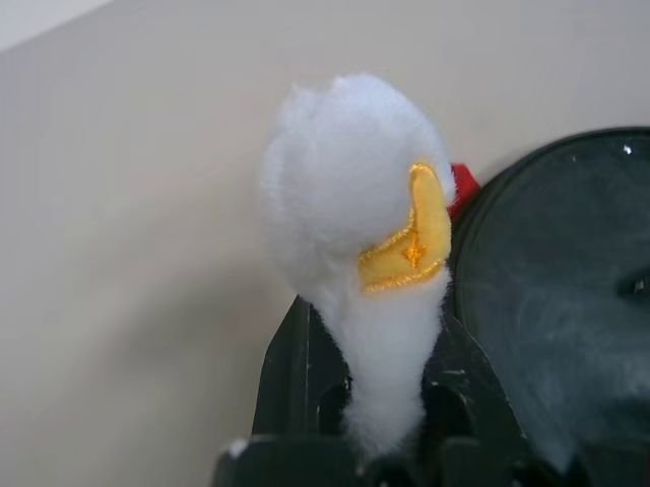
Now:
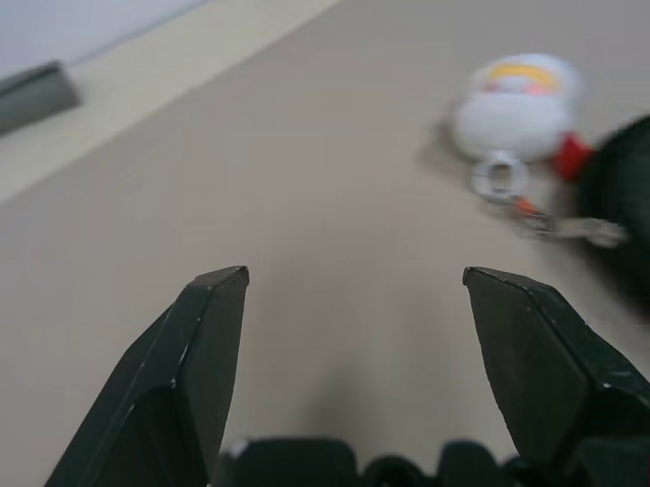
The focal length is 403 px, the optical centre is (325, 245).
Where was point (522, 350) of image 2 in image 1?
on the gripper
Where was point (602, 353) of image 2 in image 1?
on the gripper
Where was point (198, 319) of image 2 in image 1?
on the gripper
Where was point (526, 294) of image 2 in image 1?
on the gripper
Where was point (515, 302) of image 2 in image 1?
on the gripper
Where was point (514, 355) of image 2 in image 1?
on the gripper
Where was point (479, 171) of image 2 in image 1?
moved
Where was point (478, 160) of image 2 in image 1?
moved
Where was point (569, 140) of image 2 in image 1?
moved
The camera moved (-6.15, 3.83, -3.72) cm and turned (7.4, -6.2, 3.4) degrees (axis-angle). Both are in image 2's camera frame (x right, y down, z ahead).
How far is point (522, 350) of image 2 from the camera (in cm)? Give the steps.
In image 1: it moves with the camera, so can't triangulate
Depth ≈ 7.4 cm
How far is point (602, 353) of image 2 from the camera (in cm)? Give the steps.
In image 1: it moves with the camera, so can't triangulate
Depth ≈ 6.3 cm
